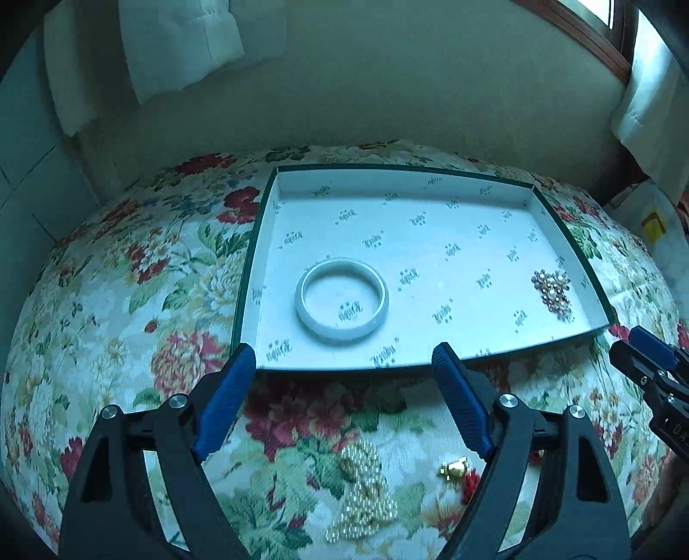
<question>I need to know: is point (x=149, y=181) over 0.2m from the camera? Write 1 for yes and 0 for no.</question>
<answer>1</answer>
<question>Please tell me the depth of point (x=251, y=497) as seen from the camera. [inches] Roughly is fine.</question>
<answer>4in</answer>
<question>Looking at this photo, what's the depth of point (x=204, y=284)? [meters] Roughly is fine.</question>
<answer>0.21m</answer>
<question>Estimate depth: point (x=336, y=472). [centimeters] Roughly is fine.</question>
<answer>13cm</answer>
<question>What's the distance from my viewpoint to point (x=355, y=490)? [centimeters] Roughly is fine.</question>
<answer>12cm</answer>
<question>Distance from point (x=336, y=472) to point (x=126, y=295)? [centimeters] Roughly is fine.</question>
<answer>24cm</answer>
